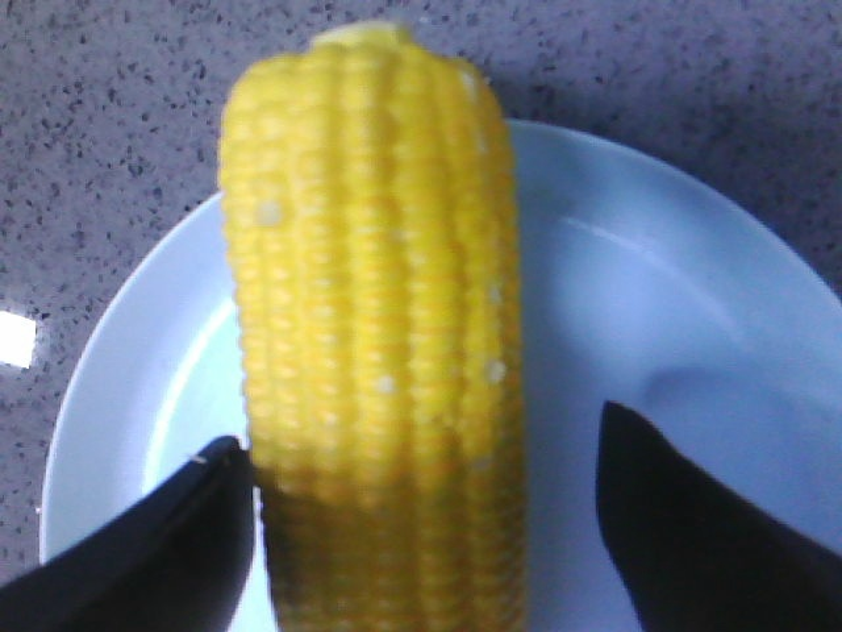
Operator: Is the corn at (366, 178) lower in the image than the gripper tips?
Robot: no
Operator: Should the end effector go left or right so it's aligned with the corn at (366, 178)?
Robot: left
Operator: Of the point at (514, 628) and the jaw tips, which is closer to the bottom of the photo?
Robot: the point at (514, 628)
